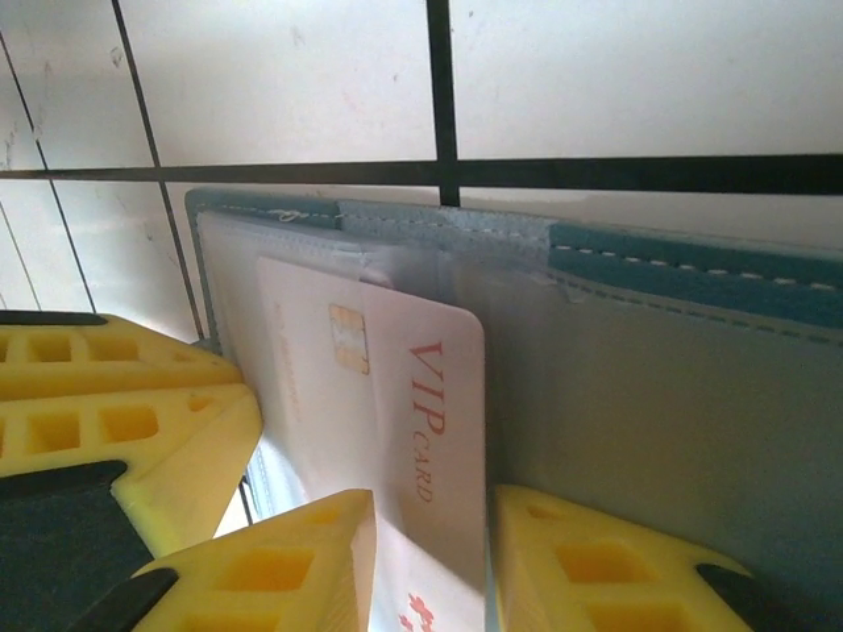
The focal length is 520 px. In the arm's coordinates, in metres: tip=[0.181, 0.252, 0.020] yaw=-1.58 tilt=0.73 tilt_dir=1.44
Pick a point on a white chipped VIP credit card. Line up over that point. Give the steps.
White chipped VIP credit card: at (394, 395)
Spot straight below the gripper: (432, 513)
Error right in the image ≈ -0.006 m
Error up in the image ≈ 0.023 m
Image right, in the arm's axes = (cos(yaw), sin(yaw)) = (cos(-1.58), sin(-1.58)) = (-0.009, -1.000)
Image up, in the arm's axes = (-sin(yaw), cos(yaw)) = (1.000, -0.009)
Move = error right × image right + error up × image up = -0.006 × (-0.009, -1.000) + 0.023 × (1.000, -0.009) = (0.023, 0.006) m
Goal = tip + move = (0.181, 0.252) + (0.023, 0.006) = (0.204, 0.258) m
Length of the move = √(0.023² + 0.006²) = 0.024 m
Lined up already (within 0.02 m)? 0.024 ≥ 0.02, so no
